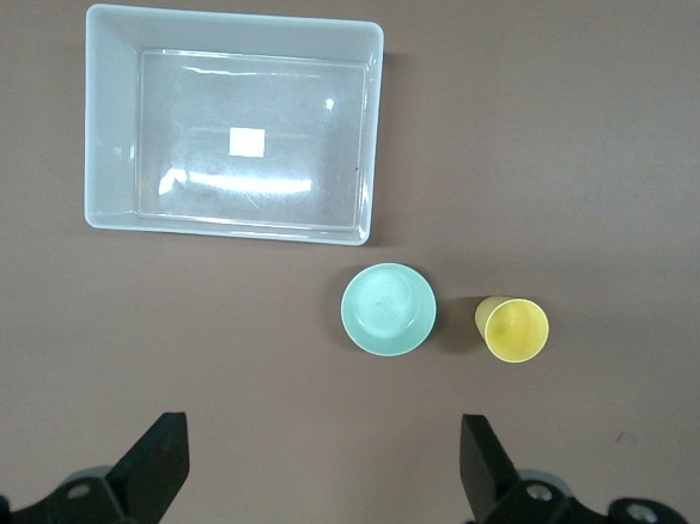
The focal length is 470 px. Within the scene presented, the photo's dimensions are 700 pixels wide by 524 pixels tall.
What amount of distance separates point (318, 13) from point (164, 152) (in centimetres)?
26.7

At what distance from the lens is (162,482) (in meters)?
0.132

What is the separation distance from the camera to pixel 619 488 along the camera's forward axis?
654 millimetres

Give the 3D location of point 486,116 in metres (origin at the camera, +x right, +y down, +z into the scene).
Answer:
(0.177, -0.189, 0.602)

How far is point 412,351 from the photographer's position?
0.636 metres

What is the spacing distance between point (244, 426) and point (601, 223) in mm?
561

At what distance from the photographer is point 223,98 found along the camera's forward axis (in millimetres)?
600

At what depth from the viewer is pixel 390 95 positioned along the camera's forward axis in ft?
1.969

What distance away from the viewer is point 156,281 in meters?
0.627

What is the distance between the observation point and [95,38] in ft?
1.656

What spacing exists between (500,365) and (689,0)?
0.527 meters

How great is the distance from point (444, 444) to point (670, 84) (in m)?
0.567

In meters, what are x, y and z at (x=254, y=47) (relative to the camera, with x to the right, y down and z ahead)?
(-0.117, -0.263, 0.570)

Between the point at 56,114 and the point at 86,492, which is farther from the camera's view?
the point at 56,114

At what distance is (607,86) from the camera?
0.597m

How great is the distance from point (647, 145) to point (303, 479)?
654mm

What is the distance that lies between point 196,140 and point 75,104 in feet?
0.539

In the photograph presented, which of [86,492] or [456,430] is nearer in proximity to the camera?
[86,492]

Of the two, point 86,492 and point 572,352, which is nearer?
point 86,492

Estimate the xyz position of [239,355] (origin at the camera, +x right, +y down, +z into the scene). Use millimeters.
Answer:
(-151, 129, 637)

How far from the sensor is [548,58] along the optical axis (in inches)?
23.39
